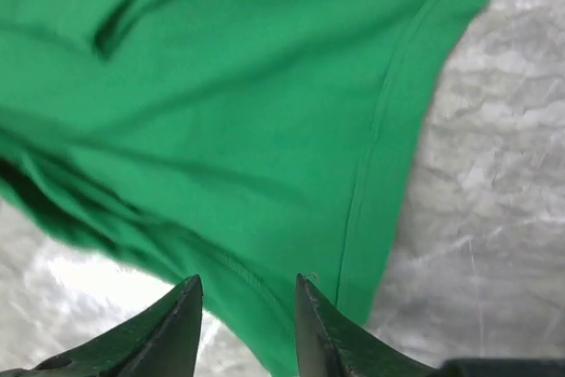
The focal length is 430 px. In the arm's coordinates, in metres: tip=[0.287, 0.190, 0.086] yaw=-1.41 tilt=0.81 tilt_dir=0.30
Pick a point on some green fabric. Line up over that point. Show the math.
Green fabric: at (215, 129)
Spot straight below the gripper: (272, 262)
Offset right in the picture ~ -0.030 m
Offset up in the picture ~ 0.068 m
Picture right, in the arm's axes = (cos(yaw), sin(yaw)) = (cos(-1.41), sin(-1.41)) = (0.160, -0.987)
Picture up, in the arm's axes = (-sin(yaw), cos(yaw)) = (0.987, 0.160)
Move = offset right * picture right + offset up * picture up = -0.030 * (0.160, -0.987) + 0.068 * (0.987, 0.160) = (0.062, 0.040) m
Goal = tip + move = (0.287, 0.190) + (0.062, 0.040) = (0.349, 0.230) m
Distance to move = sqrt(0.062**2 + 0.040**2) = 0.074 m
Lined up before moving (within 0.02 m)? 0.074 >= 0.02, so no
